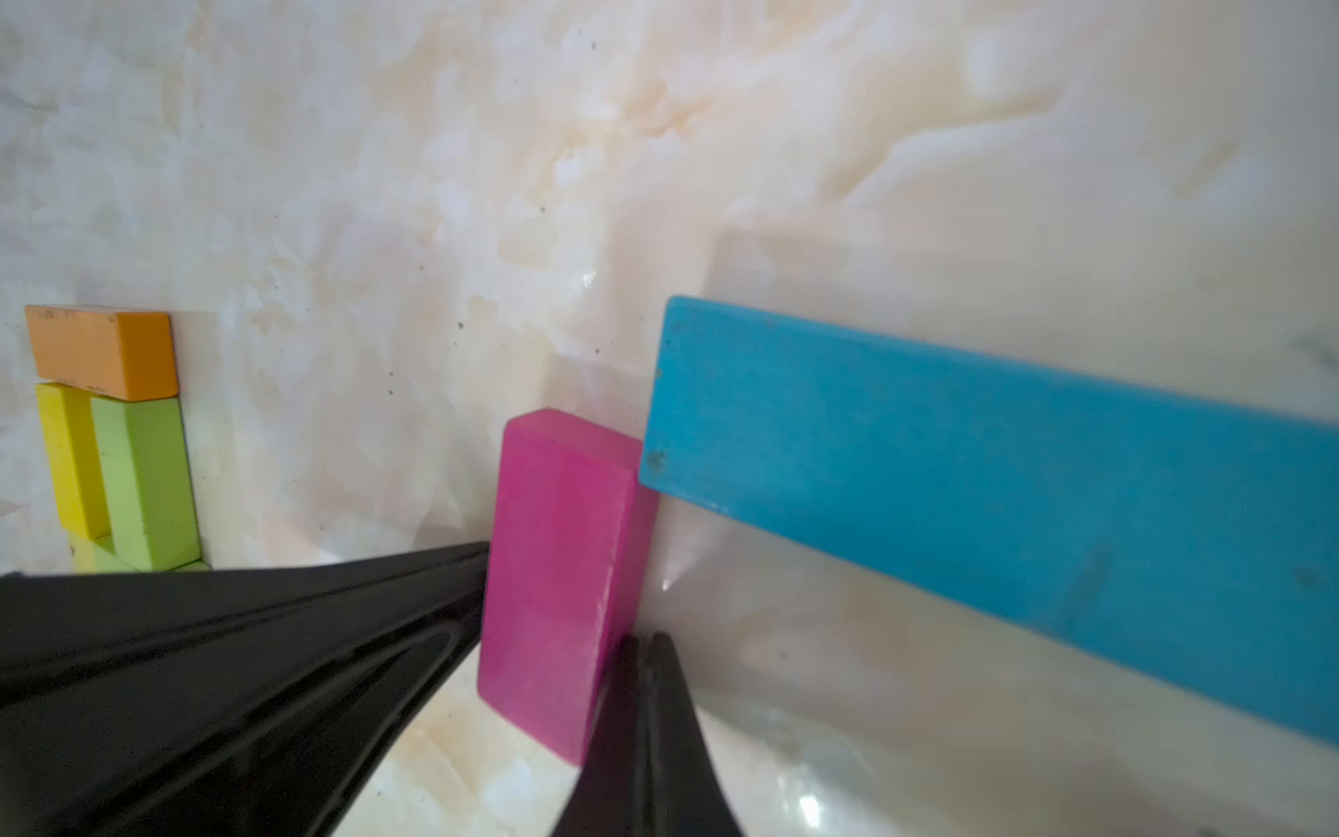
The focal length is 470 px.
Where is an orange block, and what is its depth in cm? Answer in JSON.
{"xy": [104, 350], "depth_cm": 16.2}
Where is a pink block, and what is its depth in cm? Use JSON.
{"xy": [574, 521], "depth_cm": 7.8}
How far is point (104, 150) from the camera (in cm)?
17.2
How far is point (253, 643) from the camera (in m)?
0.07
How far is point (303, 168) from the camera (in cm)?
12.6
